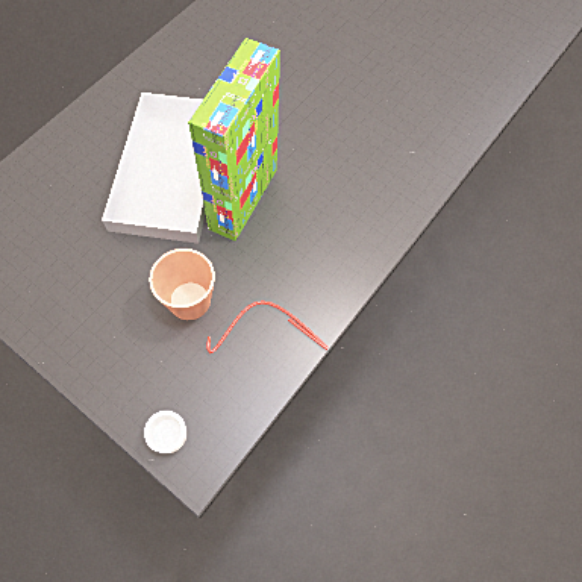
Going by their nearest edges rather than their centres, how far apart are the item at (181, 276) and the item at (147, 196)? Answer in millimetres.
57 millimetres
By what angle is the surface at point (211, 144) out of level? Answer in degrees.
90°
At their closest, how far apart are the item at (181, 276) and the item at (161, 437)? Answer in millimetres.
124 millimetres
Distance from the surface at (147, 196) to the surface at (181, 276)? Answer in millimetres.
157 millimetres
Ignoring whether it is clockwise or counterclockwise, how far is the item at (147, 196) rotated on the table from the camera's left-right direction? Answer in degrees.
82°
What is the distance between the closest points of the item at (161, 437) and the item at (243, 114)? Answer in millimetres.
262 millimetres
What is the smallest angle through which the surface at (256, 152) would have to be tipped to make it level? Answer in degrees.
90°
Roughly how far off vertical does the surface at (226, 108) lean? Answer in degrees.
90°
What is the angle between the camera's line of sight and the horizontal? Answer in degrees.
66°
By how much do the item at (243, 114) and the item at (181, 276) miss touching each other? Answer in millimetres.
70 millimetres
